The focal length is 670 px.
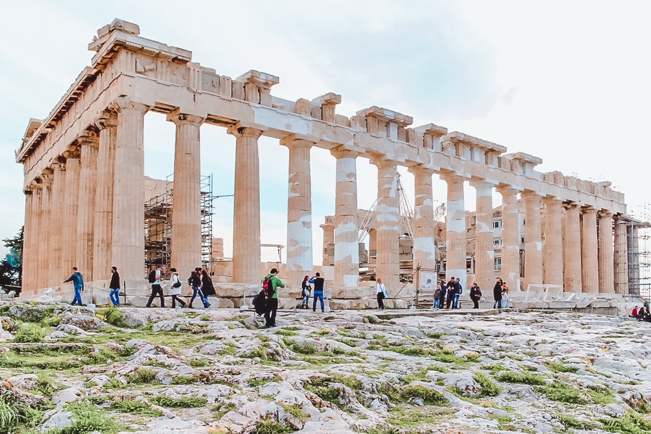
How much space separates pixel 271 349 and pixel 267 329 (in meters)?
2.94

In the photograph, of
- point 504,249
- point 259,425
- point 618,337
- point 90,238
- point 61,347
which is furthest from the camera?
point 504,249

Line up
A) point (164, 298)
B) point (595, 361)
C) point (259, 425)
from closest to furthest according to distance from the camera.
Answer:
point (259, 425) → point (595, 361) → point (164, 298)

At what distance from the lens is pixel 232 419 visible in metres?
8.88

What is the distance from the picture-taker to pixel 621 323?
26.9 m

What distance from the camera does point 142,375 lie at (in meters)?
10.7

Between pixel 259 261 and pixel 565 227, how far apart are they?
89.2 ft

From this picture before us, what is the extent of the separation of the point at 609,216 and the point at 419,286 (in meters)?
24.0

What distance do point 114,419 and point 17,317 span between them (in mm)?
8740

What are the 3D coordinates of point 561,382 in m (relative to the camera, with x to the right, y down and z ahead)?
(4.51, 3.16, 12.80)

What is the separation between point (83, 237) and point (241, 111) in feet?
29.3

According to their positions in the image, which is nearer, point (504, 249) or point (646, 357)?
point (646, 357)

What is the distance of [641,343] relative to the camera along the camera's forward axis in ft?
62.4

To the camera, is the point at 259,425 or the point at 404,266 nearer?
the point at 259,425

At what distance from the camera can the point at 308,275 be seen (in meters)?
30.6

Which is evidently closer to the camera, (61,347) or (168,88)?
(61,347)

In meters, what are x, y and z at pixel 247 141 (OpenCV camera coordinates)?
(-3.40, -3.29, 29.20)

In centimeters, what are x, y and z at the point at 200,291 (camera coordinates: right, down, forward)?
(-424, 251, 2269)

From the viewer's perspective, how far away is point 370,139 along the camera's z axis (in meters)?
33.9

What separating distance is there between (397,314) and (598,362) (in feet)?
28.4

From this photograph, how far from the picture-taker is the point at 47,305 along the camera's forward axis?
18031 millimetres

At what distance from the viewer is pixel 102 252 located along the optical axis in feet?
87.5

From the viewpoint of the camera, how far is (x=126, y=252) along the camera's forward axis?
25.2m
